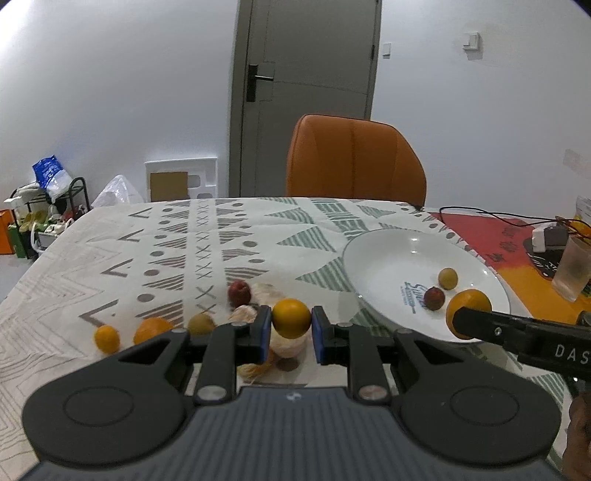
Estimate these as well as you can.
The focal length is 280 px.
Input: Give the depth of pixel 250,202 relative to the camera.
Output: 0.498 m.
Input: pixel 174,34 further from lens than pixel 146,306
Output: Yes.
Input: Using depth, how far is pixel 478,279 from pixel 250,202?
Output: 0.397 m.
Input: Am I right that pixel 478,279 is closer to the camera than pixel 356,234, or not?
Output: Yes.
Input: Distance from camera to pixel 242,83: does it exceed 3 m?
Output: No.
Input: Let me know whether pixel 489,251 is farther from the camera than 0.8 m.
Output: No.
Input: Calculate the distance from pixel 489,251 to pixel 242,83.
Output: 1.523 m.
